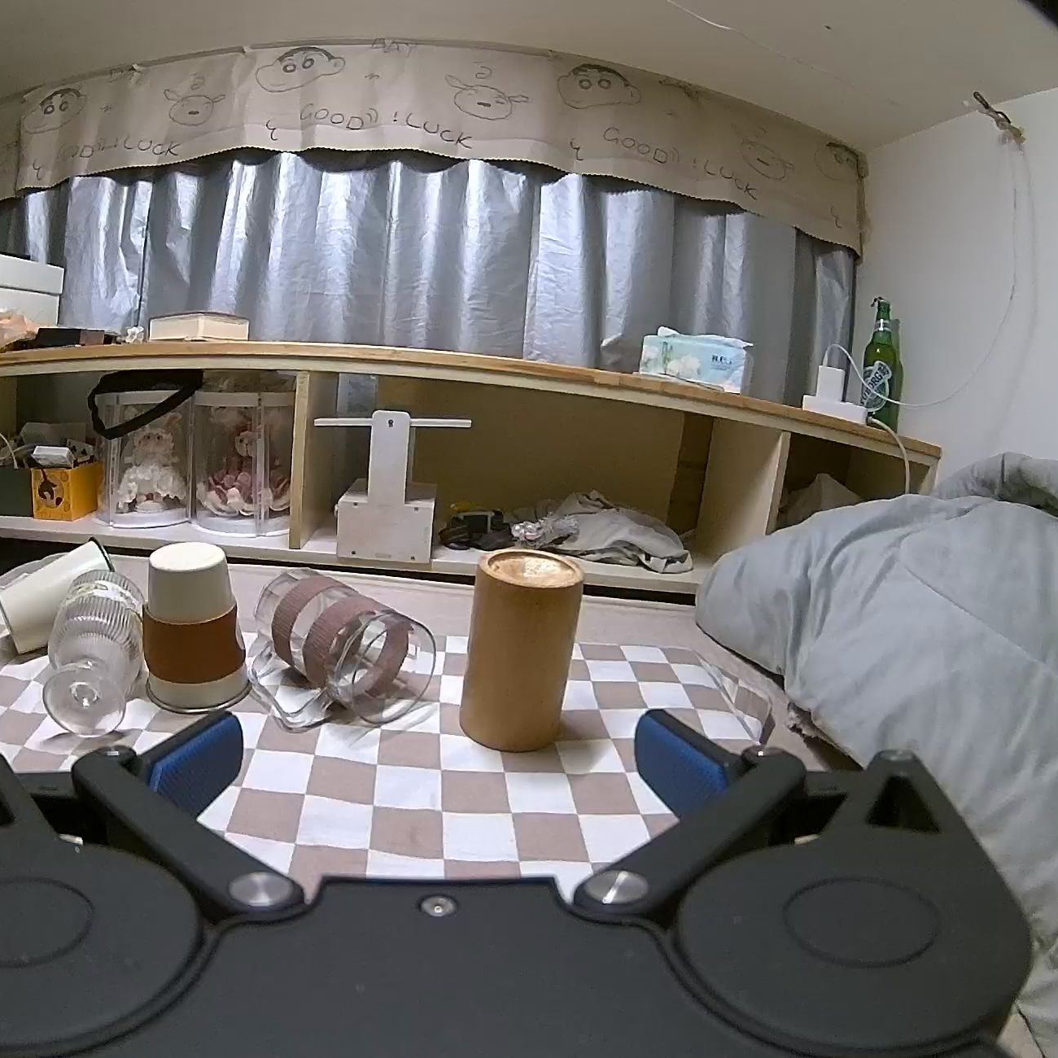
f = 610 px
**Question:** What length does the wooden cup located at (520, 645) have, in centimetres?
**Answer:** 13.4 cm

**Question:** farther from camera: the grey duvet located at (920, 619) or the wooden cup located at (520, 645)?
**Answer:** the grey duvet

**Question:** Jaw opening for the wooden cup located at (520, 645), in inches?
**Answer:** 2.6 in

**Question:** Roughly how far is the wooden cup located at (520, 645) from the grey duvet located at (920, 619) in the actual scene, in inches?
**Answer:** 15.8 in

